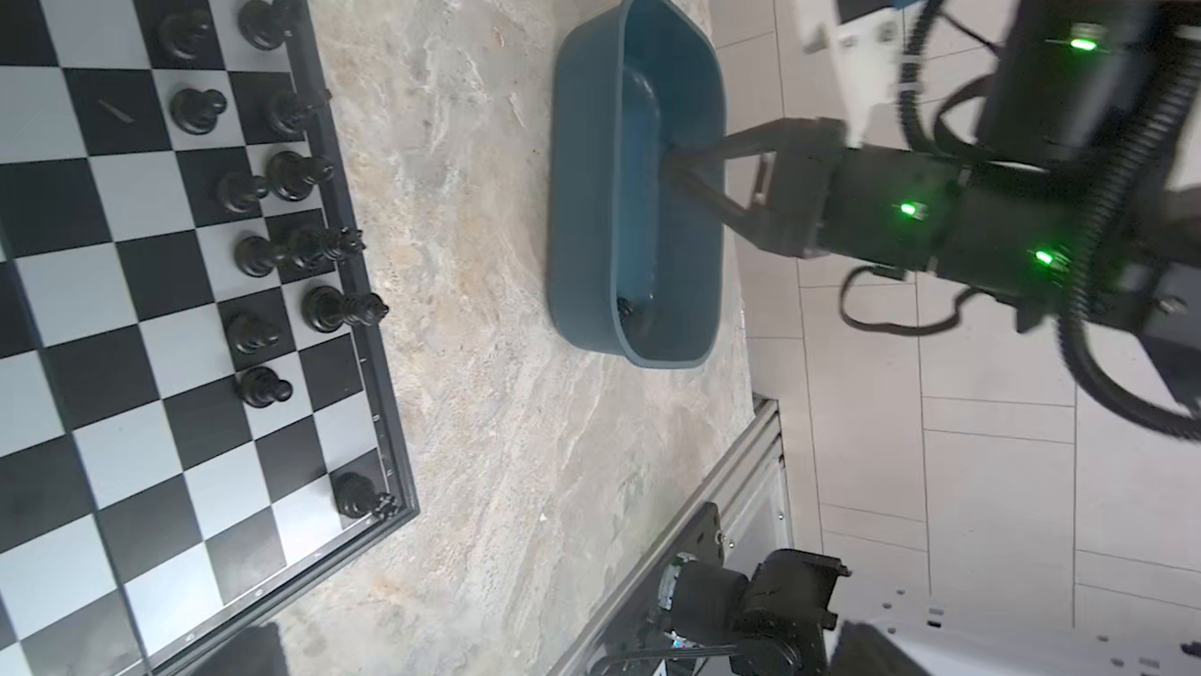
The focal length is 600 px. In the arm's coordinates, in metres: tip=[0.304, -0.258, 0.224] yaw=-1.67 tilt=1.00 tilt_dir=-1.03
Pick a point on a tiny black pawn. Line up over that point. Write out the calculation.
Tiny black pawn: pixel (197, 107)
Going straight down, the gripper lands at: (125, 491)
Offset right in the image ≈ 0.013 m
Offset up in the image ≈ 0.130 m
Image right, in the arm's axes = (cos(yaw), sin(yaw)) = (cos(-1.67), sin(-1.67)) = (-0.099, -0.995)
Image up, in the arm's axes = (-sin(yaw), cos(yaw)) = (0.995, -0.099)
Move = offset right × image right + offset up × image up = 0.013 × (-0.099, -0.995) + 0.130 × (0.995, -0.099) = (0.128, -0.026) m
Target = tip + move = (0.304, -0.258) + (0.128, -0.026) = (0.432, -0.284) m
Length of the move = √(0.128² + (-0.026)²) = 0.131 m
Lined up to begin with (within 0.02 m)? 0.131 ≥ 0.02, so no
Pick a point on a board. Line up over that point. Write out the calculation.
Board: pixel (42, 506)
Going straight down, the gripper lands at: (125, 491)
Offset right in the image ≈ -0.023 m
Offset up in the image ≈ -0.001 m
Image right, in the arm's axes = (cos(yaw), sin(yaw)) = (cos(-1.67), sin(-1.67)) = (-0.099, -0.995)
Image up, in the arm's axes = (-sin(yaw), cos(yaw)) = (0.995, -0.099)
Move = offset right × image right + offset up × image up = -0.023 × (-0.099, -0.995) + (-0.001) × (0.995, -0.099) = (0.001, 0.023) m
Target = tip + move = (0.304, -0.258) + (0.001, 0.023) = (0.305, -0.235) m
Length of the move = √(0.001² + 0.023²) = 0.023 m
Lined up to begin with (within 0.02 m)? 0.023 ≥ 0.02, so no
